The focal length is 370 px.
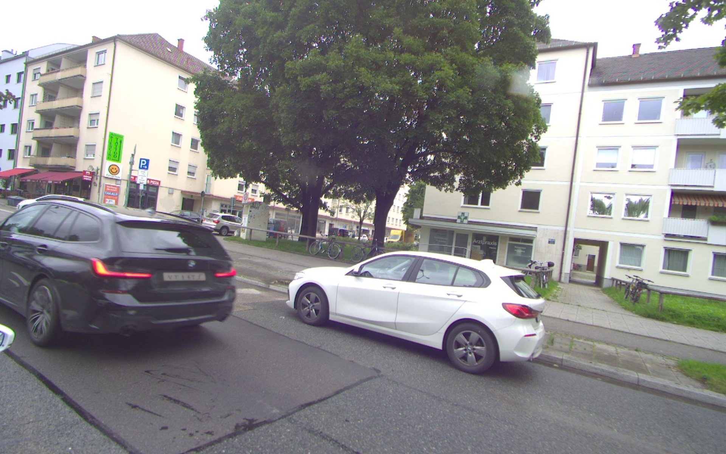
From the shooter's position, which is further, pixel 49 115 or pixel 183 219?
pixel 49 115

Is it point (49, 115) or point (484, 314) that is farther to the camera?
point (49, 115)

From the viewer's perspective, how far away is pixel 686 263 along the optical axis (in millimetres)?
22173

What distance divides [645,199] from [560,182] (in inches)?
189

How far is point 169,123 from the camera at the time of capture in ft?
121

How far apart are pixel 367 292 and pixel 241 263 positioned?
224cm

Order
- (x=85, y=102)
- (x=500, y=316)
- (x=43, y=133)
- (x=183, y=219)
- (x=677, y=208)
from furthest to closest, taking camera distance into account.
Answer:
(x=43, y=133) → (x=85, y=102) → (x=183, y=219) → (x=677, y=208) → (x=500, y=316)

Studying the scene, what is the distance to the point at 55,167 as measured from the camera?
3617 cm

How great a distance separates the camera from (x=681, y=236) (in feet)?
72.3

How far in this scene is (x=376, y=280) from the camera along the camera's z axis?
572 centimetres

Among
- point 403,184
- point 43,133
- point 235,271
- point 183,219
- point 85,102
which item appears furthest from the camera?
point 43,133

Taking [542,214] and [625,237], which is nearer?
[625,237]

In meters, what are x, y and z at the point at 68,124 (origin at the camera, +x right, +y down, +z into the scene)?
(-30.10, -10.98, 37.87)

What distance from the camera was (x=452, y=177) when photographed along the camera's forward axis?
20.8 meters

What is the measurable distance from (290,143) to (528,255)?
19.5m

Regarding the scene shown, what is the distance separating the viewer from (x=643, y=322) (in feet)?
31.6

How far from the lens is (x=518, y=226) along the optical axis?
26568mm

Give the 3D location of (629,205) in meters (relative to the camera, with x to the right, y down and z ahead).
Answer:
(16.61, -1.89, 23.38)

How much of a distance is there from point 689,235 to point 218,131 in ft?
86.5

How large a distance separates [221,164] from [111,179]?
17.2 metres

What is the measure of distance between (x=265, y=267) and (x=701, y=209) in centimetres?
2601

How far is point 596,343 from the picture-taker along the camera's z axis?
7.20 metres

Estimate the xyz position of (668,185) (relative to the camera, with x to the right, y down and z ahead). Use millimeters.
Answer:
(18270, -3005, 22416)
